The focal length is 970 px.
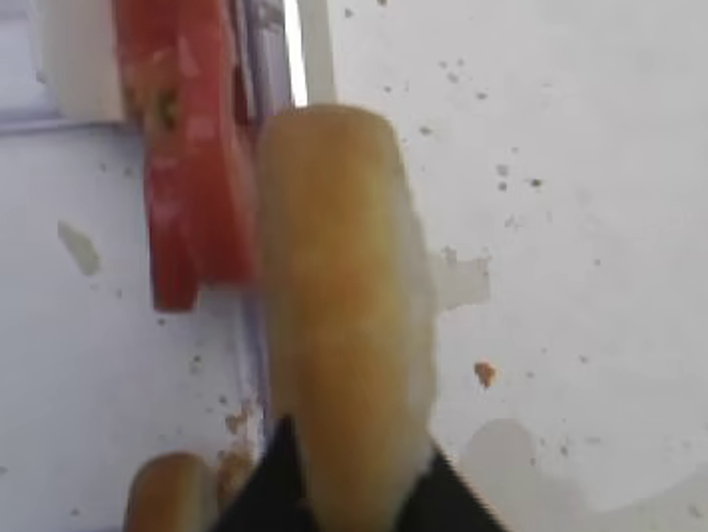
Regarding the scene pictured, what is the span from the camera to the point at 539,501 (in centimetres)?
26.1

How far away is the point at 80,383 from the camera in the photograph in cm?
25.3

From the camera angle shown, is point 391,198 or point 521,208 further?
point 521,208

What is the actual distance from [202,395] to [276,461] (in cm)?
15.6

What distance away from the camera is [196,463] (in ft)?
0.681

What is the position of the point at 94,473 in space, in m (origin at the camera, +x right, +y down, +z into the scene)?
(-0.068, 0.054, 0.256)

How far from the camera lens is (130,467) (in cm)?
25.6

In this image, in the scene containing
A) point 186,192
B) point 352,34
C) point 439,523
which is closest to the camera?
point 439,523

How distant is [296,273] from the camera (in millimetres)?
102

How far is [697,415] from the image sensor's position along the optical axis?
26.0 centimetres

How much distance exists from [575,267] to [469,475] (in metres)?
0.061

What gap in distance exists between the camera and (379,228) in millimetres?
103

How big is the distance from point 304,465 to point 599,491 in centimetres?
18.0

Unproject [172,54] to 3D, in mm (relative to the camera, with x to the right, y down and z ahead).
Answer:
(-35, -41, 189)

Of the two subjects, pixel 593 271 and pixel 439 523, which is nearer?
pixel 439 523

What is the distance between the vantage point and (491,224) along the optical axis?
25.2 cm

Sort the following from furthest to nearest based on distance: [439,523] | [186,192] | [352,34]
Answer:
[352,34]
[186,192]
[439,523]

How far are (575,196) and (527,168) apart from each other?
14mm

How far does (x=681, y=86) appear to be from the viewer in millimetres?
250

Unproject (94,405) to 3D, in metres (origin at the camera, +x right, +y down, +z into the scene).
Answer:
(-0.067, 0.036, 0.254)

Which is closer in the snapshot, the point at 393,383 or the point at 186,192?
the point at 393,383

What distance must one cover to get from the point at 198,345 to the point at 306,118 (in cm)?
14.6

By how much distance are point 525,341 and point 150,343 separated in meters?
0.098
